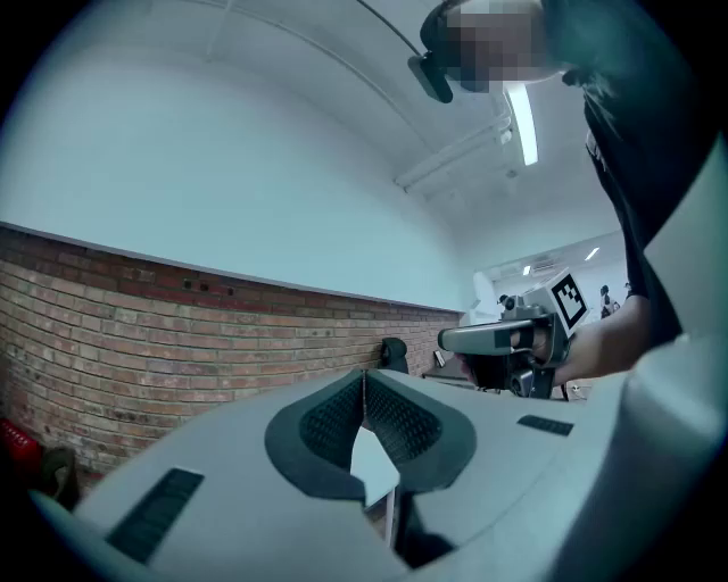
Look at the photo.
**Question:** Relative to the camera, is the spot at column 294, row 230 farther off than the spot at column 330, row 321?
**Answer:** No

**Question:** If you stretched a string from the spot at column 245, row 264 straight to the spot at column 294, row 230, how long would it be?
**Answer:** 29.7 centimetres

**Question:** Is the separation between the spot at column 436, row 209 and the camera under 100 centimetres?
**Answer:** No

